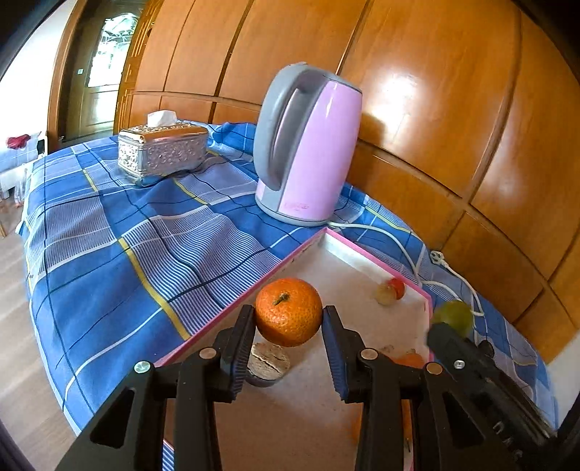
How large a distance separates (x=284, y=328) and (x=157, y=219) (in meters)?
0.23

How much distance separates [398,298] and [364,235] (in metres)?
0.16

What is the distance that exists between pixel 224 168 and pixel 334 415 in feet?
1.57

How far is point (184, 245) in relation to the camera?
23.8 centimetres

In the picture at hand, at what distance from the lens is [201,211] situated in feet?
1.01

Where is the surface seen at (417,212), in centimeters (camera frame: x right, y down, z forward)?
(29.3, -8.9, 43.9)

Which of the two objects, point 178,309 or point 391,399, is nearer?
point 391,399

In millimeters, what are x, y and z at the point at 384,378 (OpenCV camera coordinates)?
(33, 43, 62)

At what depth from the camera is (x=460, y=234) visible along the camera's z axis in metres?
0.40

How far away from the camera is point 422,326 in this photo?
0.763 feet

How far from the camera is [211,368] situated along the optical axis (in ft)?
0.23

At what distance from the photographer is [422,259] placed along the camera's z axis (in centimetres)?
39.6

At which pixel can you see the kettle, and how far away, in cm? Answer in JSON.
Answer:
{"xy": [308, 145], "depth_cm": 27.7}

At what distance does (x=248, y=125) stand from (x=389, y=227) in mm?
456

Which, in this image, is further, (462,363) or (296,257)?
(296,257)

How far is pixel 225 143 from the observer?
600 millimetres

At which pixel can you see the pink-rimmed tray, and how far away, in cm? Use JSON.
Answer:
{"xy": [366, 261], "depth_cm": 29.1}

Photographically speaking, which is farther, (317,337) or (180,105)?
(180,105)

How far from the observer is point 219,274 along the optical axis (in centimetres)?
21.8
